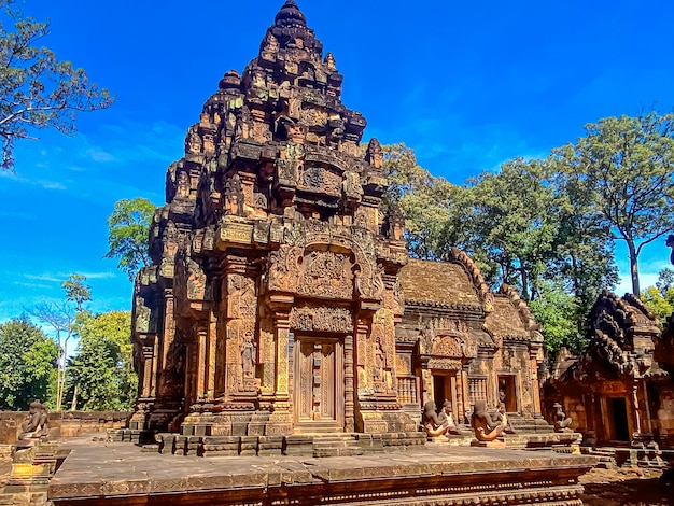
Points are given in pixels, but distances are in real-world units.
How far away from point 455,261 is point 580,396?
7332 mm

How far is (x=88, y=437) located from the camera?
16812 millimetres

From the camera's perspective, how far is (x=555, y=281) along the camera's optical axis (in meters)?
29.6

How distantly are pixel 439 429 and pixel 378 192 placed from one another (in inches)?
235

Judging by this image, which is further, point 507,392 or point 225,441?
point 507,392

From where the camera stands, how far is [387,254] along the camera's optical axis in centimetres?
1132

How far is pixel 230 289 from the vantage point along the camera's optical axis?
390 inches

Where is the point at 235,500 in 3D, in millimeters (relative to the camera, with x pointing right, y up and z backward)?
(-1091, -2650, -6066)

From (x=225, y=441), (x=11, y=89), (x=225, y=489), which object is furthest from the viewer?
(x=11, y=89)

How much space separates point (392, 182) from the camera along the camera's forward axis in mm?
31625

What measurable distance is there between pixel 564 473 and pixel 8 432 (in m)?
19.5

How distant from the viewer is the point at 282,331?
9648 millimetres

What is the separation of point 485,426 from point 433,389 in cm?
544

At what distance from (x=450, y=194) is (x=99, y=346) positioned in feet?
67.5

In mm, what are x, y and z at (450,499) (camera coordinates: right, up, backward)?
(1413, -3060, -7035)

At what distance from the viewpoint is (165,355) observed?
14.0 metres

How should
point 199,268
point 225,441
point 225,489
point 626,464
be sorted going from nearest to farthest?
point 225,489
point 225,441
point 199,268
point 626,464

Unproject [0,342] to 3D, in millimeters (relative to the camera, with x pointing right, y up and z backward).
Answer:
(-20004, -5345, -33625)

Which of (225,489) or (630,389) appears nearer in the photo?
(225,489)

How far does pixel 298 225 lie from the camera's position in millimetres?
10000

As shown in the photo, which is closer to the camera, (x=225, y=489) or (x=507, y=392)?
(x=225, y=489)

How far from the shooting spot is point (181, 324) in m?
12.4

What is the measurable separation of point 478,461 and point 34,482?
10.8m
